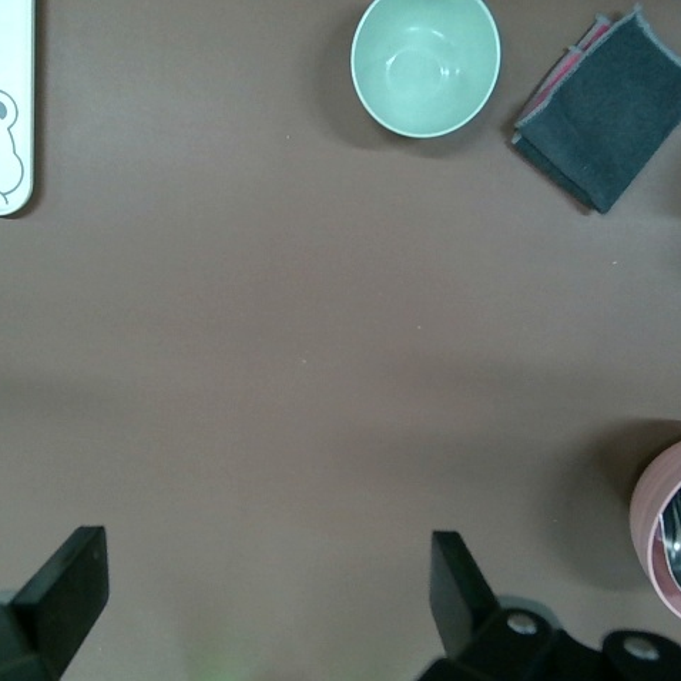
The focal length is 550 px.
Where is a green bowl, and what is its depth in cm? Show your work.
Location: (425, 64)
Edge pixels: (351, 68), (499, 68)
Span in pixels = 499 - 351 = 148 px
Real span ≈ 12.0 cm
Depth = focal length · real span / span in pixels = 550 · 12.0 / 148 = 44.6 cm
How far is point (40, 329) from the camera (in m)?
0.547
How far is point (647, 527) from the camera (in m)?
0.501
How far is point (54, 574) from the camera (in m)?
0.122
